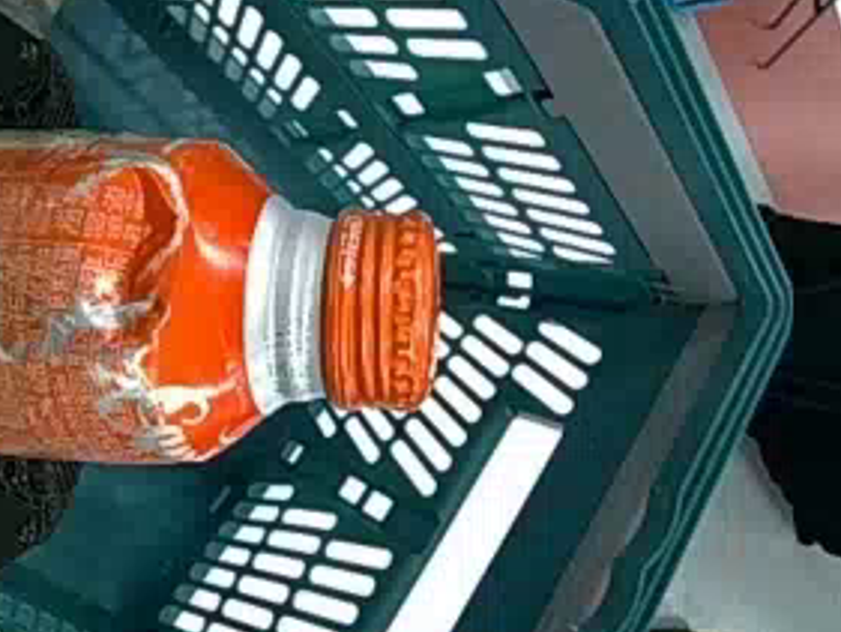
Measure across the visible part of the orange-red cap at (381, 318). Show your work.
Real size ≈ 3.8 cm
Edges: (381, 214), (381, 405)
Apparent size = 405 − 214 = 191 px
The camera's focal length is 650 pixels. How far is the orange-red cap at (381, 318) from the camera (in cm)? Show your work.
Distance = focal length × real size ÷ apparent size = 650 × 3.8 ÷ 191 = 12.9 cm
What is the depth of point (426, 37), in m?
0.240
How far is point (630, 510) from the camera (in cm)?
22.7
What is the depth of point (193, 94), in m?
0.363
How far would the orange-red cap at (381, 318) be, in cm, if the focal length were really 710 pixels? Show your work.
Distance = focal length × real size ÷ apparent size = 710 × 3.8 ÷ 191 = 14.1 cm
